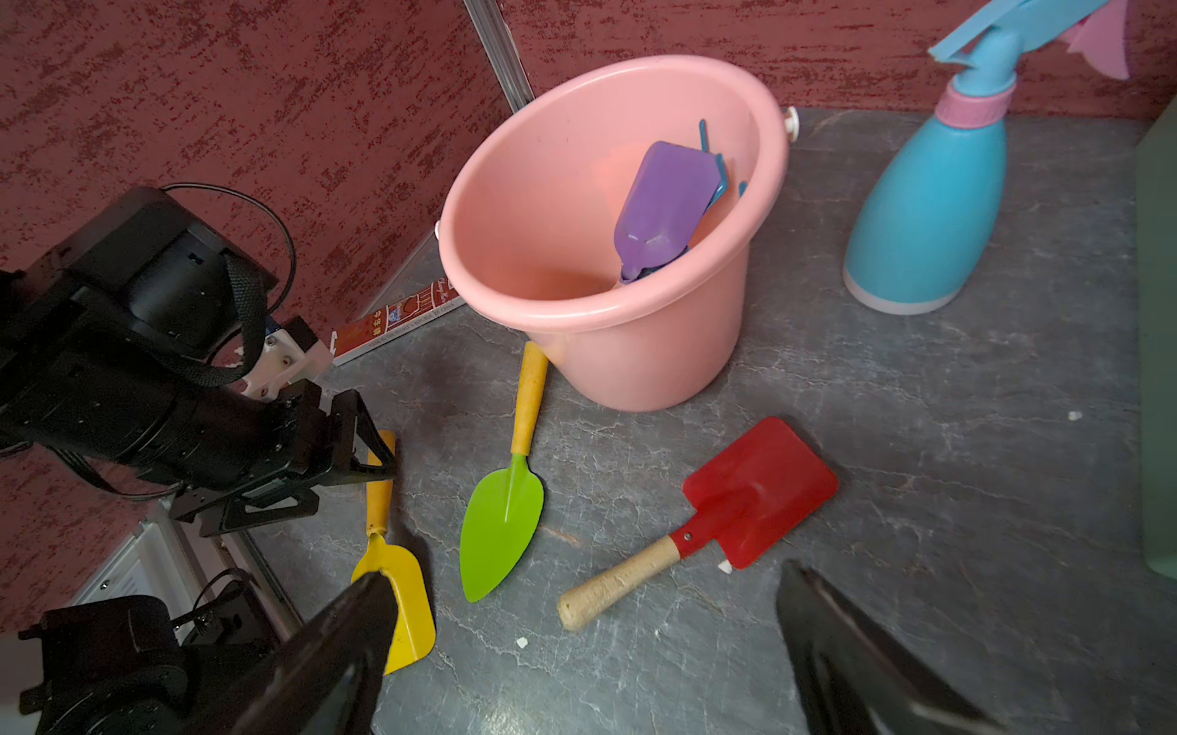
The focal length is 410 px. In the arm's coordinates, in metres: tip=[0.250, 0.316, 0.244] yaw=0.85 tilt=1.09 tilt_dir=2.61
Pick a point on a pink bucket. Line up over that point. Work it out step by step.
Pink bucket: at (639, 343)
Where the gripper would land: (700, 638)
Gap right in the image: about 0.000 m
Gap up in the image: about 0.137 m
Image right, in the arm's axes = (cos(yaw), sin(yaw)) = (cos(0.85), sin(0.85)) = (0.660, 0.751)
Image up, in the arm's axes = (-sin(yaw), cos(yaw)) = (-0.751, 0.660)
Move = gap right * image right + gap up * image up = 0.000 * (0.660, 0.751) + 0.137 * (-0.751, 0.660) = (-0.103, 0.090) m
Goal = tip + move = (0.250, 0.316) + (-0.103, 0.090) = (0.147, 0.406) m
Distance to move = sqrt((-0.103)^2 + 0.090^2) = 0.137 m
Lined up to begin with (within 0.02 m)? 0.137 >= 0.02, so no
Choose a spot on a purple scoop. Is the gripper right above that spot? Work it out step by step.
Purple scoop: at (676, 182)
Where the gripper would land: (700, 638)
Gap right in the image: about 0.037 m, after correcting for the viewing angle (in raw pixels, the point is left of the landing spot)
Gap up in the image: about 0.260 m
Image right, in the arm's axes = (cos(yaw), sin(yaw)) = (cos(0.85), sin(0.85)) = (0.660, 0.751)
Image up, in the arm's axes = (-sin(yaw), cos(yaw)) = (-0.751, 0.660)
Move = gap right * image right + gap up * image up = 0.037 * (0.660, 0.751) + 0.260 * (-0.751, 0.660) = (-0.171, 0.199) m
Goal = tip + move = (0.250, 0.316) + (-0.171, 0.199) = (0.079, 0.515) m
Distance to move = sqrt((-0.171)^2 + 0.199^2) = 0.262 m
Lined up (within 0.02 m)? 0.262 >= 0.02, so no
